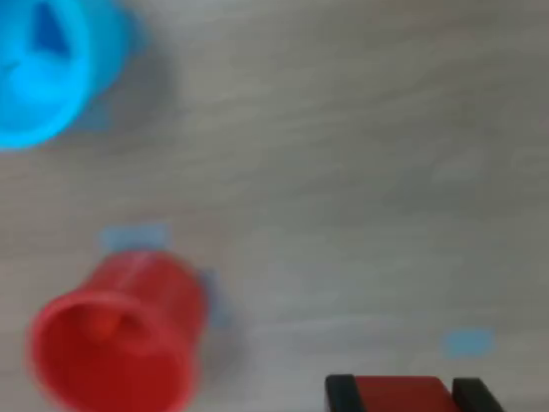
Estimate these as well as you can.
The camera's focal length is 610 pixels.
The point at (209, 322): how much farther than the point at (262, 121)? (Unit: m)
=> about 0.061 m
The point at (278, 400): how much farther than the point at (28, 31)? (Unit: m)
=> about 0.086 m
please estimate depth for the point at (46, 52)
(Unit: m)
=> about 0.345 m
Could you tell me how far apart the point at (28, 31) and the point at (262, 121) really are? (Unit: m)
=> about 0.138 m
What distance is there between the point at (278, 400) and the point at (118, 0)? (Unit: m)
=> about 0.279 m
